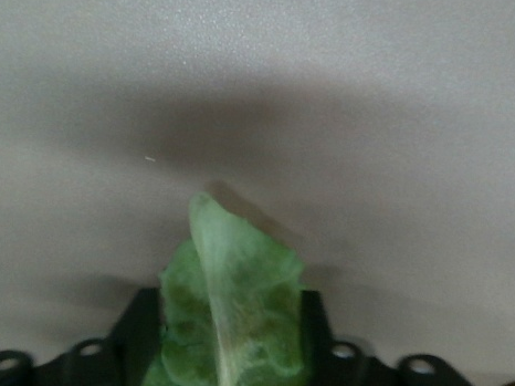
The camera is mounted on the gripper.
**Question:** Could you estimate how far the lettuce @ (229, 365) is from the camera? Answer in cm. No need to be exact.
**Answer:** 15

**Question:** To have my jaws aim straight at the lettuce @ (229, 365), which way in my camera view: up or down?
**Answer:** down

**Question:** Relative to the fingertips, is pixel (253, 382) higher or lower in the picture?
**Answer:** lower

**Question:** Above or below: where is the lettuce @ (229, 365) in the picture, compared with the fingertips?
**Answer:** below

